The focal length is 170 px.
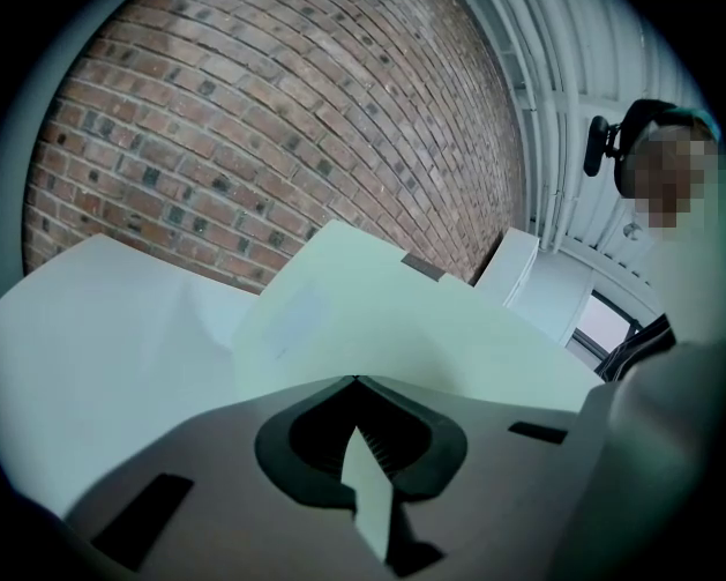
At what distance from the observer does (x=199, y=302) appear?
28.2cm

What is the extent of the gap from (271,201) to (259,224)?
0.219 feet

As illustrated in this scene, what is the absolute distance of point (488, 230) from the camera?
1.069 metres

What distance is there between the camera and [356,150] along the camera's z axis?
41.3cm

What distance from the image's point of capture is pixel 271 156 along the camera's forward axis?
0.321 metres

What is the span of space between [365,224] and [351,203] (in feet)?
0.282

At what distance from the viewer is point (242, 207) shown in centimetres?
34.6

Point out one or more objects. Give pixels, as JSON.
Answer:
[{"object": "box", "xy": [372, 318]}]

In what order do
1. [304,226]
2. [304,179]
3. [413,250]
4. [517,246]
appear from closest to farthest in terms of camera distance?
[304,179] < [304,226] < [413,250] < [517,246]

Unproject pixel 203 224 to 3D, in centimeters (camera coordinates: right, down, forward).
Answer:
(-37.8, -15.7, 31.0)

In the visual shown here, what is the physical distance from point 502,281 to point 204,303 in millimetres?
1572

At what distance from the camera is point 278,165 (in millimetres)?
341

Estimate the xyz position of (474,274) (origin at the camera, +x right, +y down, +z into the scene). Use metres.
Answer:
(0.912, -0.131, 1.282)

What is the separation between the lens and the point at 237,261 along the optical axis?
0.398m

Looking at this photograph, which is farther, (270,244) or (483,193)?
(483,193)

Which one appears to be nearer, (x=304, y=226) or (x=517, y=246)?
(x=304, y=226)

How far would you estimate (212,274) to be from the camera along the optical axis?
1.231 feet

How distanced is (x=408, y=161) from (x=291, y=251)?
49.1 centimetres
